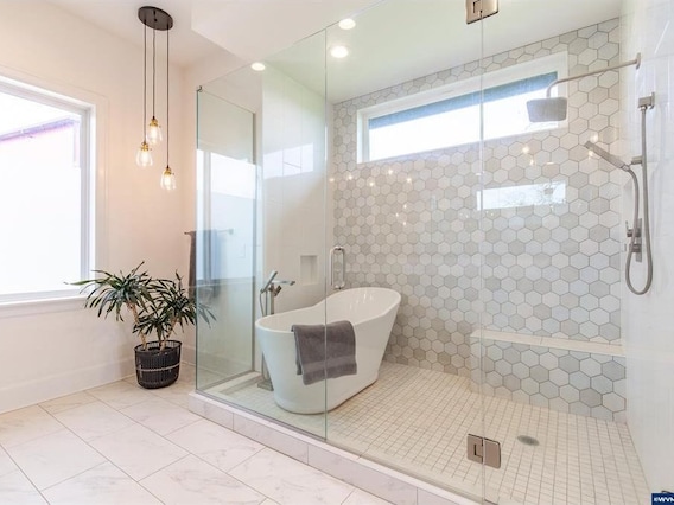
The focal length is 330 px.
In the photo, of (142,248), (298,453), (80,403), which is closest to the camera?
(298,453)

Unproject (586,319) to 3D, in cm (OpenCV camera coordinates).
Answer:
(174, 47, 239)

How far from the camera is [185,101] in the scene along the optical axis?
335cm

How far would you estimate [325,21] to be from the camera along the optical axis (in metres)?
2.27

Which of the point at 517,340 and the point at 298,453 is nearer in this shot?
the point at 298,453

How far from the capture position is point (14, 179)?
7.60ft

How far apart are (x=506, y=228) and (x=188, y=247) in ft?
9.59

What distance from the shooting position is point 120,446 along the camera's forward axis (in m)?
1.82

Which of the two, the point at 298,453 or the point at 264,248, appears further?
the point at 264,248

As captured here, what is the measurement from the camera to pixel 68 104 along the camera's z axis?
2.59 meters

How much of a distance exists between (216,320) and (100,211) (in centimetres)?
133

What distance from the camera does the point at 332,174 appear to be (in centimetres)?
320

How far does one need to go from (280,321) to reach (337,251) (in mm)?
758

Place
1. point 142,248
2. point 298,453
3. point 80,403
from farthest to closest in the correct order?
point 142,248 → point 80,403 → point 298,453

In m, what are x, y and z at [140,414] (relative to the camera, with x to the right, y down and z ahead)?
(-1.35, 1.11, 2.20)

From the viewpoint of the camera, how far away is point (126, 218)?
112 inches

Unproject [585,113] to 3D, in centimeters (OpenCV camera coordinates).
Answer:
(170, -96, 235)

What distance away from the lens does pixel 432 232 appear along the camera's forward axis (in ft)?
9.31

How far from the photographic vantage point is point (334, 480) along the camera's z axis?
1631mm

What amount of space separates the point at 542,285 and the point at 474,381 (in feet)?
2.94

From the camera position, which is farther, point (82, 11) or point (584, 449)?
point (82, 11)

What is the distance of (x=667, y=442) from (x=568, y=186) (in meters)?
1.70

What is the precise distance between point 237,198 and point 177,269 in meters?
1.13
